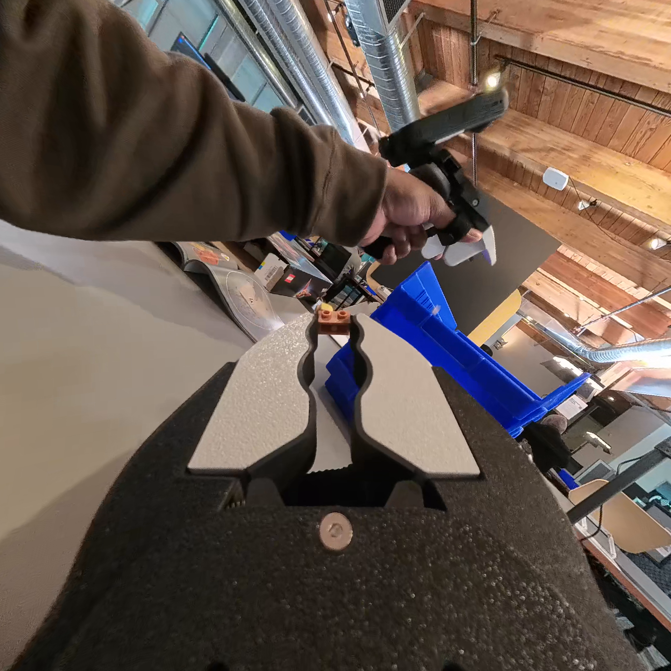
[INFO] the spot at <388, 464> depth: 68 millimetres
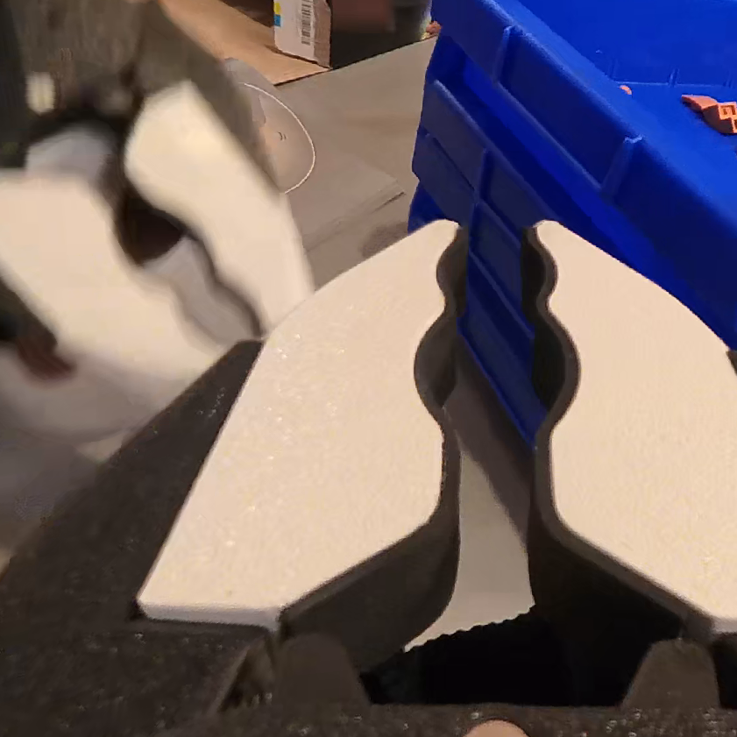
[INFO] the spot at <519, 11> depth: 237 millimetres
